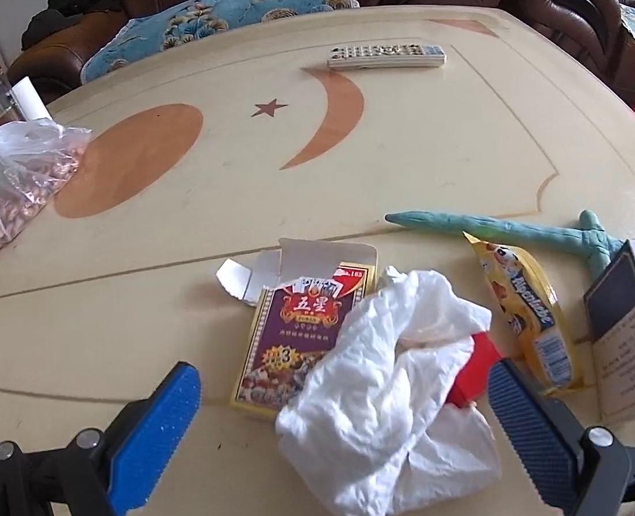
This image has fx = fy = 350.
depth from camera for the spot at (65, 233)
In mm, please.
I'd estimate 295 millimeters.
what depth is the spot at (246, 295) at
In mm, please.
216 millimeters, roughly.
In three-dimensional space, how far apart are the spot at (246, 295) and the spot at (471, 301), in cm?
Estimated: 13.7 centimeters.
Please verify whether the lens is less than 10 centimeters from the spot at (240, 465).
no
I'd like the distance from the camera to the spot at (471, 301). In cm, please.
About 19.2 centimeters from the camera.
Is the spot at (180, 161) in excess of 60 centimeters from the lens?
no
